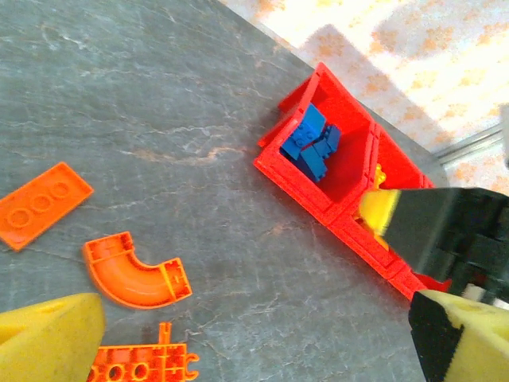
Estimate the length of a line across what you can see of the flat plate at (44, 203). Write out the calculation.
Real span ≈ 3.3 cm
Edges: (24, 185), (53, 223)
Span in pixels = √((53 - 24)² + (223 - 185)²) = 48 px
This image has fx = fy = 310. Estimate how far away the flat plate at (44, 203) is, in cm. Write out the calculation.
Distance from the camera = focal length · real span / span in pixels = 310 · 3.3 / 48 = 21.3 cm
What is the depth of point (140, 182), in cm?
28.1
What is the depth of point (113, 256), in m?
0.228
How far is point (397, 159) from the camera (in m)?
0.472
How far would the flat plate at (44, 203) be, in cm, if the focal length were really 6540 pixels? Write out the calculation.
Distance from the camera = focal length · real span / span in pixels = 6540 · 3.3 / 48 = 449.6 cm
